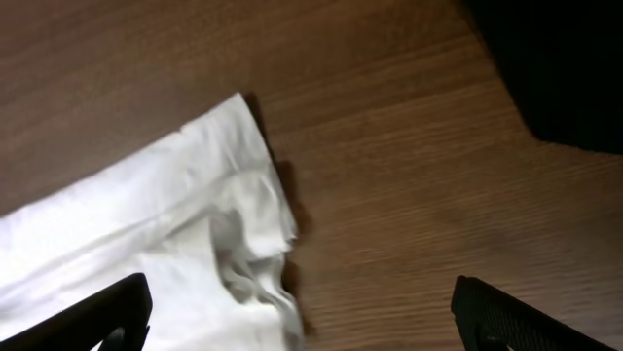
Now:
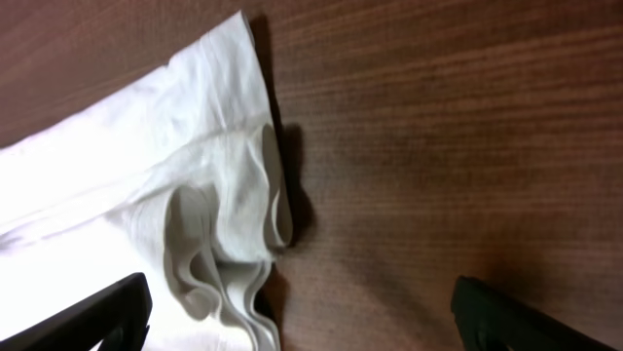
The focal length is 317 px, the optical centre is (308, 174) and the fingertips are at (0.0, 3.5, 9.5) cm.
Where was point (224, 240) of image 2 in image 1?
[252, 244]
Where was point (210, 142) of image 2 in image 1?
[229, 180]
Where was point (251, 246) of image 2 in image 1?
[273, 243]
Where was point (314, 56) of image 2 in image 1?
[292, 116]
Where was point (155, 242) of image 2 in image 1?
[205, 254]
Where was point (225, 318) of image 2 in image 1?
[260, 298]
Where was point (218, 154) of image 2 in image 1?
[236, 187]
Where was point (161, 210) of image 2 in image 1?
[205, 231]
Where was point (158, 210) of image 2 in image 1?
[202, 231]
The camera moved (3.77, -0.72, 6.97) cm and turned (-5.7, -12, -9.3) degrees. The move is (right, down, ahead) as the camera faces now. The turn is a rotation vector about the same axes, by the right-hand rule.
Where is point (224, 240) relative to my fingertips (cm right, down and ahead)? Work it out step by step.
Match in image 1: (252, 244)
Lens distortion: small
Corrected for the turn = (252, 244) rotated by (5.7, 12, 9.3) degrees = (311, 206)
Shift in x = 311 - 224 = 87 px
Pixels from centre = 311 - 308 = 3 px
Depth = (focal length * move right - pixels from centre * move ahead) / shift = (317 * 3.77 - 3 * 6.97) / 87 = (1195.09 - 20.91) / 87 = 1174.18 / 87 = 13.5 cm
Right of the camera = (x - centre x) * depth / focal length = (224 - 308) * 13.5 / 317 = -3.6 cm
Down from the camera = (y - centre y) * depth / focal length = (240 - 174) * 13.5 / 317 = 2.8 cm
Offset = (right, down, depth) - fingertips = (-3.6, 2.8, 13.5) - (0.0, 3.5, 9.5) = (-3.6, -0.7, 4.0) cm
Between the fingers? no
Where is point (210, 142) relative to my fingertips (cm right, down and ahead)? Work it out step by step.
Match in image 1: (229, 180)
Lens distortion: small
Corrected for the turn = (229, 180) rotated by (5.7, 12, 9.3) degrees = (299, 141)
Shift in x = 299 - 210 = 89 px
Pixels from centre = 299 - 308 = -9 px
Depth = (focal length * move right - pixels from centre * move ahead) / shift = (317 * 3.77 - (-9) * 6.97) / 89 = (1195.09 - (-62.73)) / 89 = 1257.82 / 89 = 14.1 cm
Right of the camera = (x - centre x) * depth / focal length = (210 - 308) * 14.1 / 317 = -4.4 cm
Down from the camera = (y - centre y) * depth / focal length = (142 - 174) * 14.1 / 317 = -1.4 cm
Offset = (right, down, depth) - fingertips = (-4.4, -1.4, 14.1) - (0.0, 3.5, 9.5) = (-4.4, -4.9, 4.6) cm
Between the fingers? no
